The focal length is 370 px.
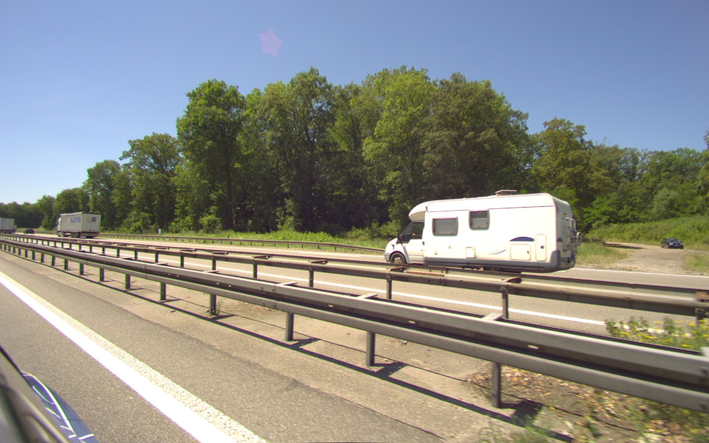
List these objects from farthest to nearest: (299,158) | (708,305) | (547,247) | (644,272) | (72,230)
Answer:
(72,230)
(299,158)
(547,247)
(644,272)
(708,305)

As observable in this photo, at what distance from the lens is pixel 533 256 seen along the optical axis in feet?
36.1

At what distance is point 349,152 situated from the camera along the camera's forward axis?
62.8m

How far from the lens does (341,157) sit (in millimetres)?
52354

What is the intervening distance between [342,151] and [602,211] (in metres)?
46.3

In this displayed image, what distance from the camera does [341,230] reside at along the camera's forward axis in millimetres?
50811

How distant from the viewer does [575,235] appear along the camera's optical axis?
1033 centimetres

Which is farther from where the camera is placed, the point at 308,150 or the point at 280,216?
the point at 280,216

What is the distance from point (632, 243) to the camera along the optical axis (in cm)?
948

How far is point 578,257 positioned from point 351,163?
1656 inches

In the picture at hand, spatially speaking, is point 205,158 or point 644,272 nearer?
point 644,272

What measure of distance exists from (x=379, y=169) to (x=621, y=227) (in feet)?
129

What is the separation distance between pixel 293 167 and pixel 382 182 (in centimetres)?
1310

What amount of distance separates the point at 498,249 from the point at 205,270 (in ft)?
31.4

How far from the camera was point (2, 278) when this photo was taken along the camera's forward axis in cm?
1056

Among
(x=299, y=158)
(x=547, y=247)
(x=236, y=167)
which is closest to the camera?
(x=547, y=247)

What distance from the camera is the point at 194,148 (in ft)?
198

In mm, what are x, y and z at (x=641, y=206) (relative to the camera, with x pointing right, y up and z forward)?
(7503, 338, 9440)

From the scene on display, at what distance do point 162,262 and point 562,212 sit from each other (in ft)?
50.3

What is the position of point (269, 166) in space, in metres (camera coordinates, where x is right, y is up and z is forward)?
(-13.42, 8.87, 62.36)

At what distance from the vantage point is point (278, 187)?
200ft

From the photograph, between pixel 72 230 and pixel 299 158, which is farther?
pixel 72 230

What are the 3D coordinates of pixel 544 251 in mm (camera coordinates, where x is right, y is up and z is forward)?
(5733, -890, 10812)
